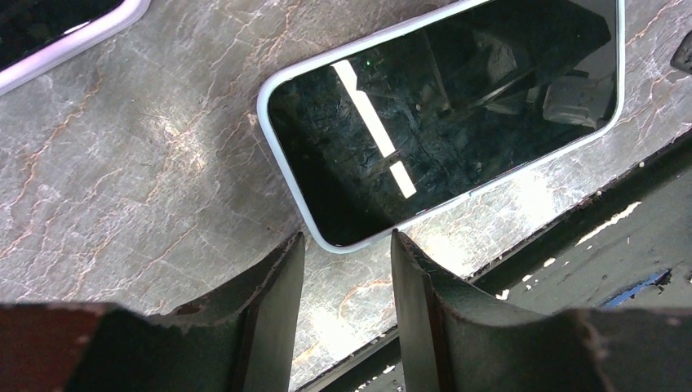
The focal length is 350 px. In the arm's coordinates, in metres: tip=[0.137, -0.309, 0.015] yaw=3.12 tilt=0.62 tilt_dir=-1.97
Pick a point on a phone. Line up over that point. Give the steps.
Phone: pixel (407, 118)
Going straight down, the gripper lands at: (347, 241)
Gap right in the picture ≈ 0.023 m
Gap up in the picture ≈ 0.051 m
Picture right, in the arm's axes = (cos(yaw), sin(yaw)) = (cos(3.12), sin(3.12)) = (-1.000, 0.022)
Picture up, in the arm's axes = (-sin(yaw), cos(yaw)) = (-0.022, -1.000)
Move = gap right · picture right + gap up · picture up = 0.023 · (-1.000, 0.022) + 0.051 · (-0.022, -1.000) = (-0.024, -0.050) m
Target = tip + move = (0.137, -0.309) + (-0.024, -0.050) = (0.113, -0.359) m
Distance to move = √((-0.024)² + (-0.050)²) = 0.055 m
Lined up to begin with (within 0.02 m)? 0.055 ≥ 0.02, so no
